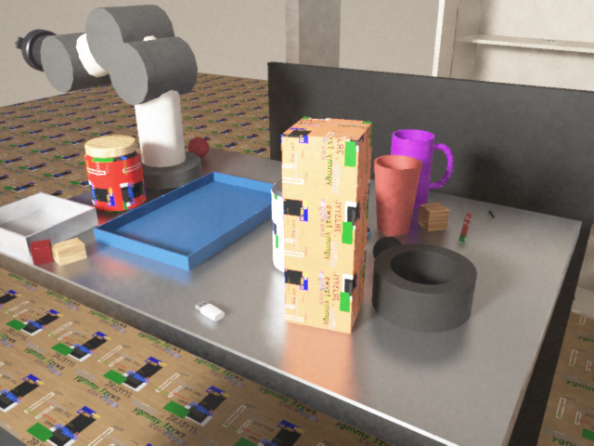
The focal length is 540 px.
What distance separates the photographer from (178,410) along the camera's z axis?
1.521 m

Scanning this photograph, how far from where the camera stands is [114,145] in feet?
2.699

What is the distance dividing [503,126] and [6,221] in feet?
3.010

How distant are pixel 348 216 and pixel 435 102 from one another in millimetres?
715

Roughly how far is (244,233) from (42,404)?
1126mm

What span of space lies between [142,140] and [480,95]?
665 millimetres

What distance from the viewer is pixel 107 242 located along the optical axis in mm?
752

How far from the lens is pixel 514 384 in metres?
0.496

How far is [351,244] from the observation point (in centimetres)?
52.1

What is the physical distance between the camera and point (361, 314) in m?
0.598

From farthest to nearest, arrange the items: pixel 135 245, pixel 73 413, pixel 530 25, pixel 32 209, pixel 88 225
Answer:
pixel 530 25
pixel 73 413
pixel 32 209
pixel 88 225
pixel 135 245

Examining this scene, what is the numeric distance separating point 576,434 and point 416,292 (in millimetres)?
1190

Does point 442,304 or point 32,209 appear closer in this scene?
point 442,304

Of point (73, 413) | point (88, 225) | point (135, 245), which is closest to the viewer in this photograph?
point (135, 245)

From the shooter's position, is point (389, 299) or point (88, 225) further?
point (88, 225)

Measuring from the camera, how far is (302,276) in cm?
55.4

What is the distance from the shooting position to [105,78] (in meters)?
1.015

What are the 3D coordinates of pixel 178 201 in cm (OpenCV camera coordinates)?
(-19.6, -3.6, 88.9)

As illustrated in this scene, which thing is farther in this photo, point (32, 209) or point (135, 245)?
point (32, 209)

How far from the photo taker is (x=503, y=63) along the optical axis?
6.612 feet

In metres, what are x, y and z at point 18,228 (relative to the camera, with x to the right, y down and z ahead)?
(-0.415, 0.008, 0.799)

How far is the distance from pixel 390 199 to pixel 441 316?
0.757ft

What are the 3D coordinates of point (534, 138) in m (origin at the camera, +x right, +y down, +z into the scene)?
(0.467, -0.165, 1.056)
